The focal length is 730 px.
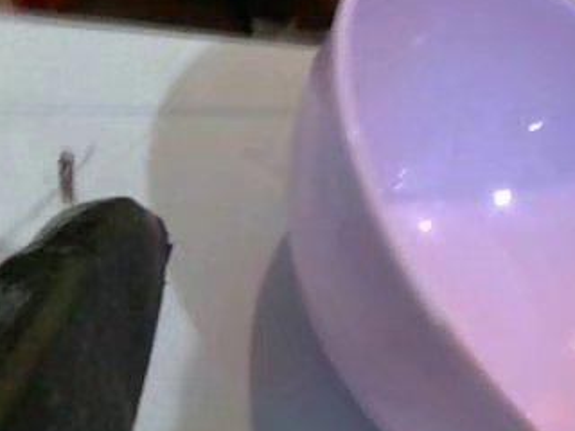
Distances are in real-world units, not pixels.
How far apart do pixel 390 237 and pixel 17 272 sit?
54 millimetres

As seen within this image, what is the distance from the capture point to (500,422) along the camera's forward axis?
108 mm

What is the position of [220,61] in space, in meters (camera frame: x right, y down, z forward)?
(-0.018, -0.042, 0.205)

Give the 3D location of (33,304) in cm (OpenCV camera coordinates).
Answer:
(-2.4, 0.8, 7.3)

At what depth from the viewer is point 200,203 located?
0.177 meters

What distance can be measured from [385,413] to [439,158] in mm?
90

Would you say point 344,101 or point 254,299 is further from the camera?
point 254,299

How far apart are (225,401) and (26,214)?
0.055 meters

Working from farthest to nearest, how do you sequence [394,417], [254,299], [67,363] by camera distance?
[254,299] → [394,417] → [67,363]

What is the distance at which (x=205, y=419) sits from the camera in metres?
0.151

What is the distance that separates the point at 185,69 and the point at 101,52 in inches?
0.85

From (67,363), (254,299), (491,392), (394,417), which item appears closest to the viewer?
(67,363)

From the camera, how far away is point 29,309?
0.072 meters

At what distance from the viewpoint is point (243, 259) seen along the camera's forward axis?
17.5cm

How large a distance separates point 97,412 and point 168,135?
0.370 feet

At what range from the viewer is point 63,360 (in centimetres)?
7.1

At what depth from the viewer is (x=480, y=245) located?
21.1cm

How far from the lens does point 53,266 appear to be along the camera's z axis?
0.079 meters

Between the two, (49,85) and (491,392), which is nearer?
(491,392)

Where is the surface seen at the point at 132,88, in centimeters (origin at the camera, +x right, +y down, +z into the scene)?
(-3.7, -3.1, 18.5)

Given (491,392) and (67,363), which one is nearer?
(67,363)

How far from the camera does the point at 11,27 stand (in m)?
0.179

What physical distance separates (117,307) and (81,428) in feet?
0.046
